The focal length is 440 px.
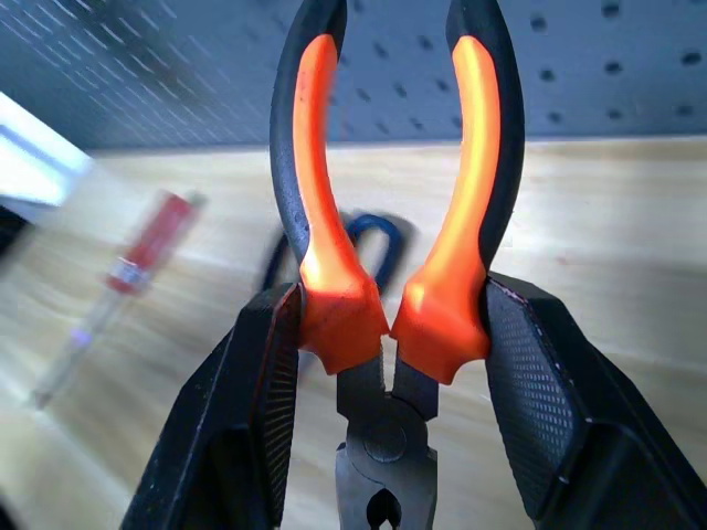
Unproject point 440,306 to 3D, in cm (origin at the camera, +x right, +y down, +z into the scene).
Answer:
(1.8, 0.8, 8.3)

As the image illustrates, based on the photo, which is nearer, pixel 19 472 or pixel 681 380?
pixel 681 380

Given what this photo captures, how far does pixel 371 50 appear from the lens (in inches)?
8.87

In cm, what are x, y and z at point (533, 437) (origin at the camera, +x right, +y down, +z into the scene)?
(3.0, 2.8, 7.0)

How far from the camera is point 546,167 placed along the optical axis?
0.215 m

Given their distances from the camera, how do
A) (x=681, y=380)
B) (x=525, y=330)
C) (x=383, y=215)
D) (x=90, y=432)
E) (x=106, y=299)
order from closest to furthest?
(x=525, y=330), (x=681, y=380), (x=383, y=215), (x=90, y=432), (x=106, y=299)

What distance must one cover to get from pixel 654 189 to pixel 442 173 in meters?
0.102

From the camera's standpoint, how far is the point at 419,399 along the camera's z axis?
0.292 ft

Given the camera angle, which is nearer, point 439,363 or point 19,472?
point 439,363

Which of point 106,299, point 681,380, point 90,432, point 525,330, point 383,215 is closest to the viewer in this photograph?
point 525,330

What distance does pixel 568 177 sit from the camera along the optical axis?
0.207m

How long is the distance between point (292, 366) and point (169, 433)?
1.04 inches

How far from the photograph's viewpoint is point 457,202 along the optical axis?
0.087 m

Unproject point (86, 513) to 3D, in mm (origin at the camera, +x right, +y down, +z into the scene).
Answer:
(-163, 157, 269)

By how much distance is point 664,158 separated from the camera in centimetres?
18.8

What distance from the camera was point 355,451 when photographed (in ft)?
0.296

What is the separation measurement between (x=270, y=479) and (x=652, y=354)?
0.508 feet

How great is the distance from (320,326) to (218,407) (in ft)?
0.097

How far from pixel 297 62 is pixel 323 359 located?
62mm

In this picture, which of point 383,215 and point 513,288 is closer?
point 513,288

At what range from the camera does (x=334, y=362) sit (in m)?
0.089

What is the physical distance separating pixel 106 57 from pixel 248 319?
0.369 m

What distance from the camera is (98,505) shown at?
0.268m
